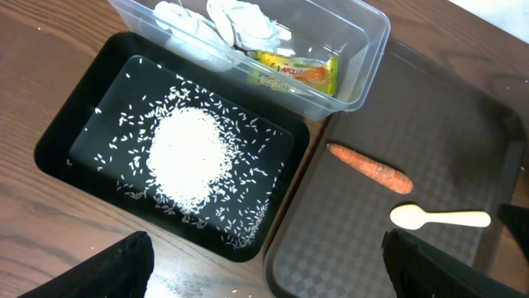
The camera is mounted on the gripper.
### Does the black tray seen at <135, 69> stretch wider than 500 mm?
no

### How far does the camera sit from the black tray seen at <135, 69>? Tell me briefly.
Maybe 352 mm.

